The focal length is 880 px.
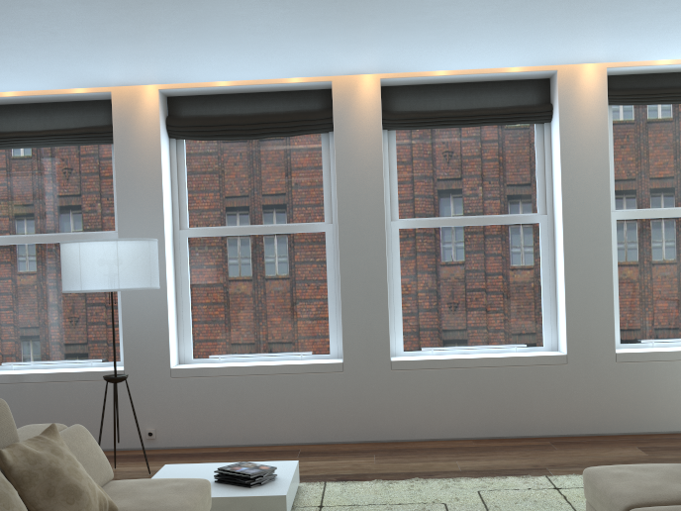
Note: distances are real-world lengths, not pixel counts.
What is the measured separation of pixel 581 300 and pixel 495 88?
1933 mm

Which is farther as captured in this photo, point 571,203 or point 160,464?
point 571,203

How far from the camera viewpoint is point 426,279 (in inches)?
299

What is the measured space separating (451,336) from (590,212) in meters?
1.55

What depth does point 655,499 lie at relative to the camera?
3844mm

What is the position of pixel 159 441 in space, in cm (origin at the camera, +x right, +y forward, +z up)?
(-152, 730, -156)

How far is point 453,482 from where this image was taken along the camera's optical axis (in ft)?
18.8

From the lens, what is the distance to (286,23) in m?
5.53

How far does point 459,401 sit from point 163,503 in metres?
3.65

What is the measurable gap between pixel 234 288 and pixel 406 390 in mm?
1735

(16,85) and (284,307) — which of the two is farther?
(284,307)

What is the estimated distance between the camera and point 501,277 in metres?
7.56

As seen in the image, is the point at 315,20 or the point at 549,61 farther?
the point at 549,61

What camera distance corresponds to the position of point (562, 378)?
23.6 ft

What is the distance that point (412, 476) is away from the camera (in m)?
6.01

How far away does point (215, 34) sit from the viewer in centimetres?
571

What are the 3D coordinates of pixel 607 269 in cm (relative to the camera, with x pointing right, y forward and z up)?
(218, 721, -12)

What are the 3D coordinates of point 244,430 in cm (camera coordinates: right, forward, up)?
(-80, 728, -146)

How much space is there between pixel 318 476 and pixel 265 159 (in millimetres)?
2897

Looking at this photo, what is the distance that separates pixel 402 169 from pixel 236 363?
2.20 metres

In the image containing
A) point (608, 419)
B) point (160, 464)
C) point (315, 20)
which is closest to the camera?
point (315, 20)

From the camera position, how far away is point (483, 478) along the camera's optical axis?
5796 mm

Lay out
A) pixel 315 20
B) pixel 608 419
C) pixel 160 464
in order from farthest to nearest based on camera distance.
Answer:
pixel 608 419 → pixel 160 464 → pixel 315 20
